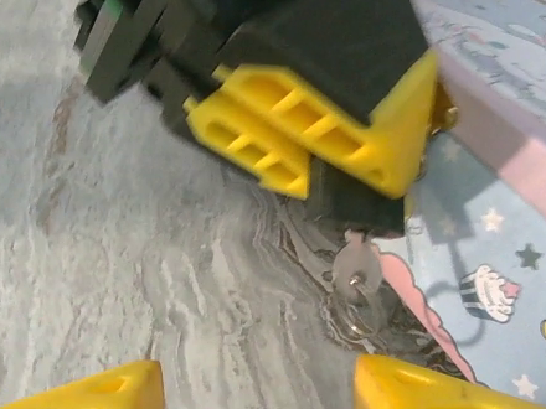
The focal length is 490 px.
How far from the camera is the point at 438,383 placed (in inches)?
3.10

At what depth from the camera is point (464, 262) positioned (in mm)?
149

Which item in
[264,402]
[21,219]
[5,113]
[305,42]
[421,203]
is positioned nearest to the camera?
[305,42]

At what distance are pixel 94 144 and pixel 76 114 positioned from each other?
1.16 inches

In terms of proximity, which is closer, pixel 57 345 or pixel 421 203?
pixel 421 203

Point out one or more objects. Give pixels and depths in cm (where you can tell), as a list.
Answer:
- wire ring [358,316]
- small shiny key [356,268]
- padlock [355,208]: 13.8 cm

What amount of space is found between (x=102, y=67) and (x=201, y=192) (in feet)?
0.37

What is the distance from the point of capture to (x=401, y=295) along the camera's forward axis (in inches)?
6.81

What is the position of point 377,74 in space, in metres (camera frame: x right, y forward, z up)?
(0.025, 0.117, 0.031)

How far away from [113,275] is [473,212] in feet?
0.48

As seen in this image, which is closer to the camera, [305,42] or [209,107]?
[305,42]

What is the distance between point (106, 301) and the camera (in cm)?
20.2

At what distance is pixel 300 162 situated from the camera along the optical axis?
0.465 feet

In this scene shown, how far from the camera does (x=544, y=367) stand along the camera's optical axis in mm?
137

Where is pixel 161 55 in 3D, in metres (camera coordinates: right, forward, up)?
(-0.030, 0.129, 0.040)

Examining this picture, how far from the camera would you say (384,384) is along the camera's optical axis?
7.8cm

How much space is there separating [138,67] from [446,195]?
0.324 feet

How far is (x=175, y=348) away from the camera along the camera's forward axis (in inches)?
7.50
